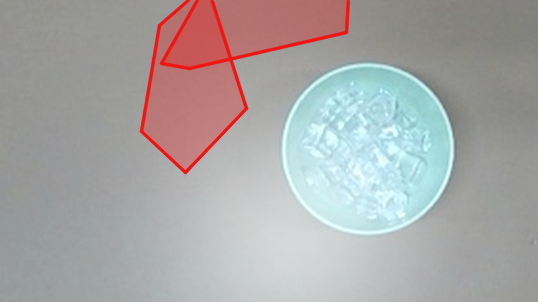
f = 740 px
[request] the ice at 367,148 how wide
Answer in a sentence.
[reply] To grasp the ice at 367,148, the gripper must open about 10.1 cm.
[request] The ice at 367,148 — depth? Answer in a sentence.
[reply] Along the camera's viewing axis, the ice at 367,148 is 60.7 cm out.
